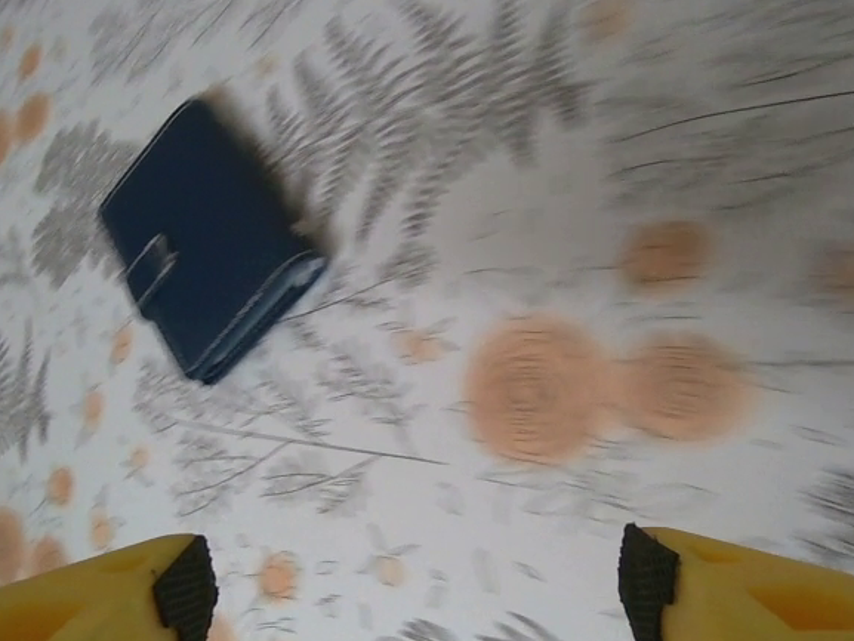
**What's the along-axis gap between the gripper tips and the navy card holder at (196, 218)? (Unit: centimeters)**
16.3 cm.

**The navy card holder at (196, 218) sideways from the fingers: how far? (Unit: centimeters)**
Left: 8.7 cm.

